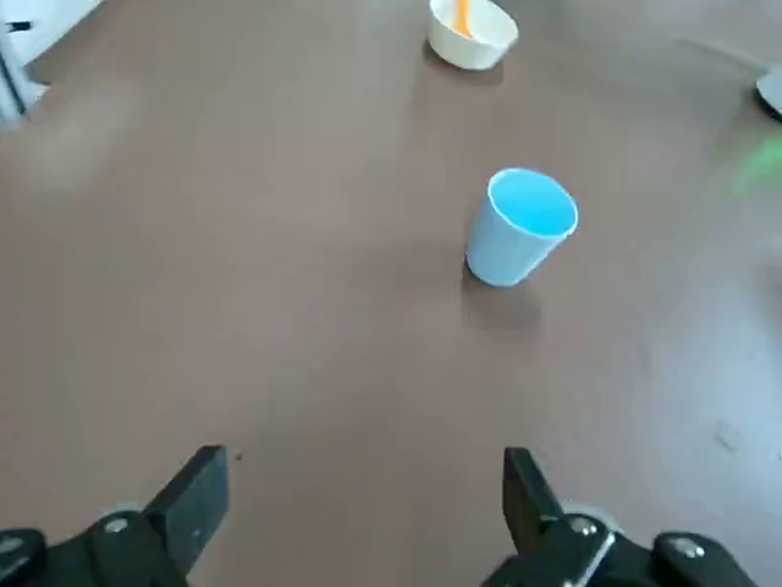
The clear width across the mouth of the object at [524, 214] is 7 cm.
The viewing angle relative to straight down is 36°.
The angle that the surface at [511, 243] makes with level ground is 84°.
